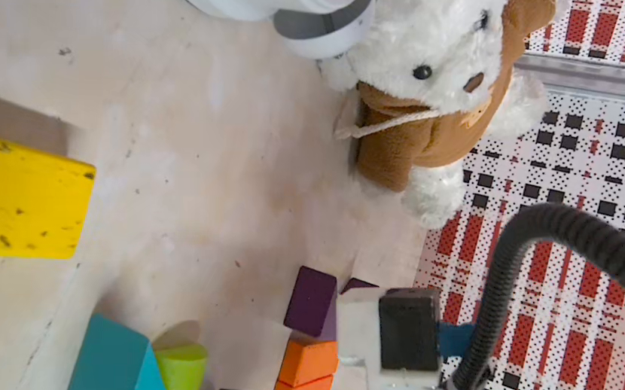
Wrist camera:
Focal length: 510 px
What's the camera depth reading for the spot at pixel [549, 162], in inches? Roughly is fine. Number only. 29
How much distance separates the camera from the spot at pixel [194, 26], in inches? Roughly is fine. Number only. 8
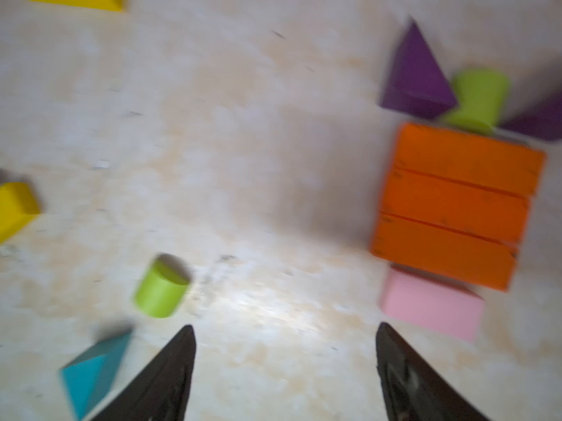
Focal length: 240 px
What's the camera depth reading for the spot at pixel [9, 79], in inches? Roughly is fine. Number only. 8
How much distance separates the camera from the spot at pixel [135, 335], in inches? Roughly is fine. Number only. 8
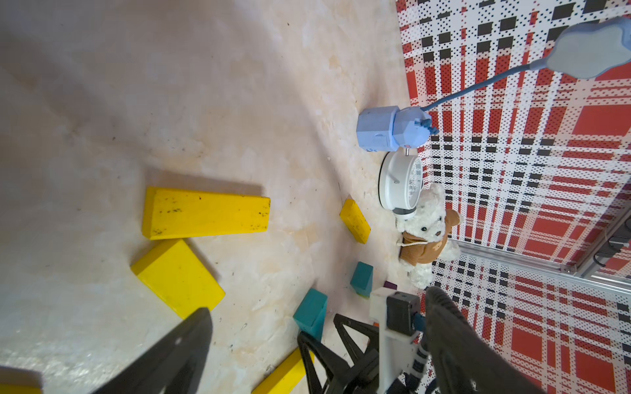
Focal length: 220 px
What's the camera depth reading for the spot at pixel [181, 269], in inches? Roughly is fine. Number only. 6
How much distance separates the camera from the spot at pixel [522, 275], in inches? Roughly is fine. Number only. 31
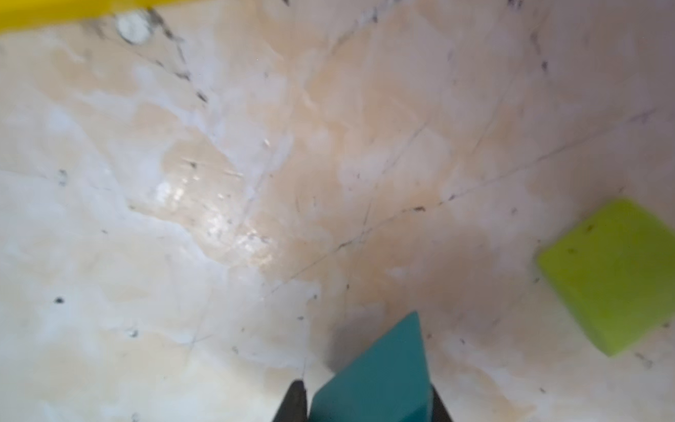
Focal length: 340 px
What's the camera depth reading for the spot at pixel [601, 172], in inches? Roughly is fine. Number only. 4
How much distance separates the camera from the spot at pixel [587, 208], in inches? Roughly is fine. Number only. 4
